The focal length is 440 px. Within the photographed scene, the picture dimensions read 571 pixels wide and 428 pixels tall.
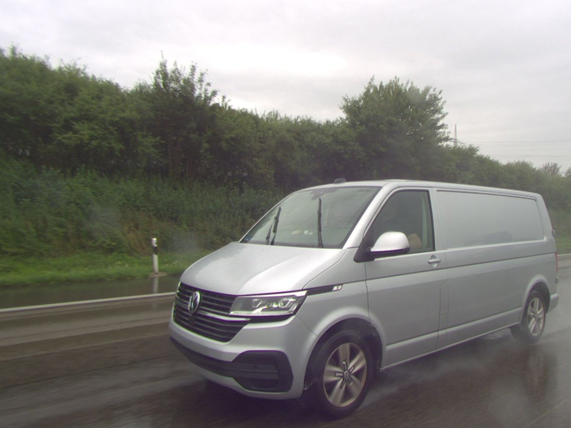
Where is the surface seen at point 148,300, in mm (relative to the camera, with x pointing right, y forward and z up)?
(-2584, 8585, -1594)

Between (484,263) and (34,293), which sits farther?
(34,293)

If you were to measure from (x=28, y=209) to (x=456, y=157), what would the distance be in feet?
83.3

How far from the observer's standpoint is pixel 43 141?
1783 centimetres

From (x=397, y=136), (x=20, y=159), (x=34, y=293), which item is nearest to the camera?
(x=34, y=293)

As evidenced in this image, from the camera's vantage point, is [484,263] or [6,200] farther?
[6,200]

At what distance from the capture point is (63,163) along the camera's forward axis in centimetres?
1890

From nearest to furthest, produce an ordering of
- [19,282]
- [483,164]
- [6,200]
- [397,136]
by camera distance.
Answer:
[19,282], [6,200], [397,136], [483,164]

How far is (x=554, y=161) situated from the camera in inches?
1972

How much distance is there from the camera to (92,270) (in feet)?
41.0

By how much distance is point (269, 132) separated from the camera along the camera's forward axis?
76.4 ft

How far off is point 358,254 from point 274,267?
0.86 metres

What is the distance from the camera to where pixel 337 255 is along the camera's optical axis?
3.67 meters

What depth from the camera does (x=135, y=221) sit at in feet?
55.9

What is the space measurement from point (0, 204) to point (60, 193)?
178 centimetres

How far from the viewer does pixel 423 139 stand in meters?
29.0

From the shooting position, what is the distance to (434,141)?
31.2 m

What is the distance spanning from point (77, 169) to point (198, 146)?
5.89 metres

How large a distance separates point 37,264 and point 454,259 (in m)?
13.3

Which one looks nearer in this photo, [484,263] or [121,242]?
[484,263]

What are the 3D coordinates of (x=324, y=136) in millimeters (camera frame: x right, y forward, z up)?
(2337, 25609, 4369)

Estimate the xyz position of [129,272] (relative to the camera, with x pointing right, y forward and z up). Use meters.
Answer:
(-4.43, 12.98, -1.62)

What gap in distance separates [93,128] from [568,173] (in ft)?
173
